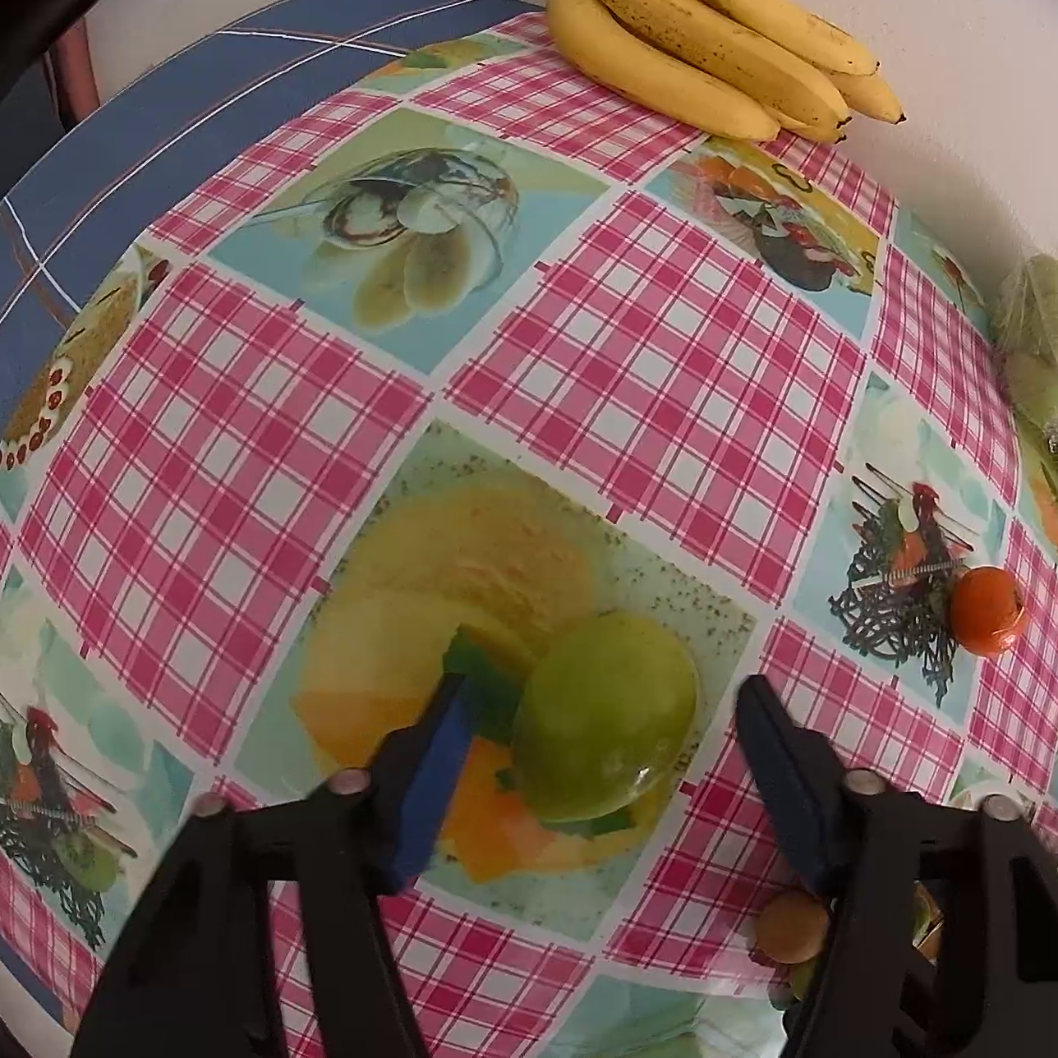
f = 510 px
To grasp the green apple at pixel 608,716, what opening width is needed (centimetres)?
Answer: around 3.8 cm
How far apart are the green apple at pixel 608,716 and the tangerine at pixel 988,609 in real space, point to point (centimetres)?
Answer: around 15.8 cm
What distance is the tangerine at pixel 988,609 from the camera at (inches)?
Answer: around 6.0 in
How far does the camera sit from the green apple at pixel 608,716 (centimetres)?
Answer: around 10.0 cm
